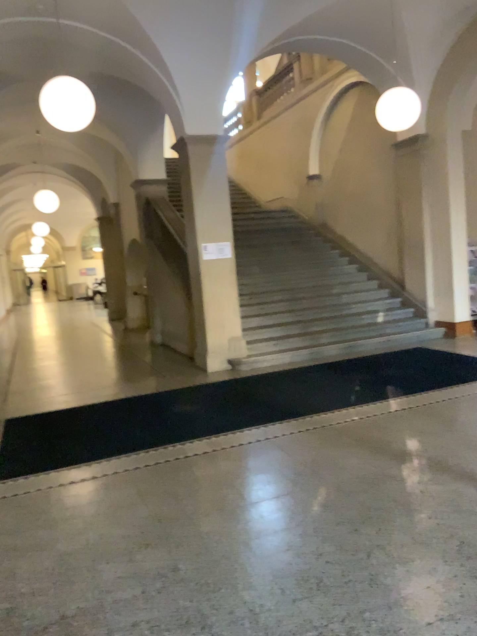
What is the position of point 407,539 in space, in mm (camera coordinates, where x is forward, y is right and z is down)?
(2820, 903, 1212)

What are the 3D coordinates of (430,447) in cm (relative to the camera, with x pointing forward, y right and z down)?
(405, 147, 104)

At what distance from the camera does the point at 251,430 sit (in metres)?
4.84

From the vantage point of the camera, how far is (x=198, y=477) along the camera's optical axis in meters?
3.87

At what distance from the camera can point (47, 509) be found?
11.6ft

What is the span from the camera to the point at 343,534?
2.92 meters

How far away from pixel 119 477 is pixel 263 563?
163 centimetres

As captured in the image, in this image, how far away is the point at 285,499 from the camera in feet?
11.1

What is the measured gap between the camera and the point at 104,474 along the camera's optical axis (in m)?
4.06

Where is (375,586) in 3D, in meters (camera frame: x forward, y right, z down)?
(2.46, 0.64, 1.28)

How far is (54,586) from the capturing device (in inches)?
105

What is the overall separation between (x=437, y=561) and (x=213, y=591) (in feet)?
3.62

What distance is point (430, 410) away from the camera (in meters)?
4.88

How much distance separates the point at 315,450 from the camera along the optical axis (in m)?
4.23
